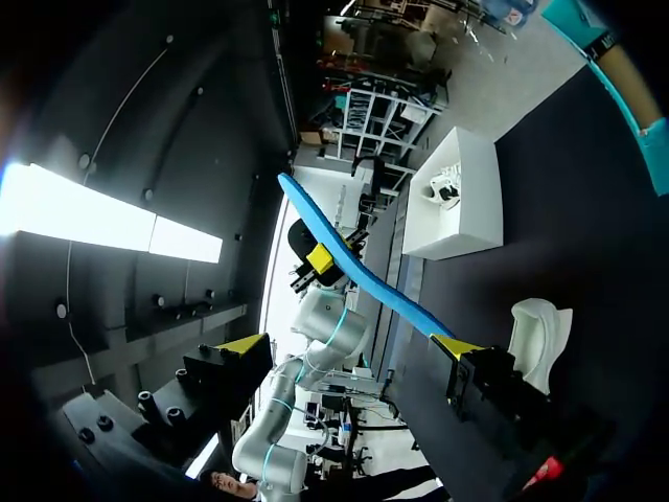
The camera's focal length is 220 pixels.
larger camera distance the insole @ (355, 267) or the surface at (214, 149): the surface at (214, 149)
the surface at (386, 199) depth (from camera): 392 cm
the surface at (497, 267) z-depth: 45 cm
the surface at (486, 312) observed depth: 46 cm
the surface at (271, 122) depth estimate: 352 cm
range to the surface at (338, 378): 197 cm
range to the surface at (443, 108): 240 cm
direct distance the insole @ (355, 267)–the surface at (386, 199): 394 cm
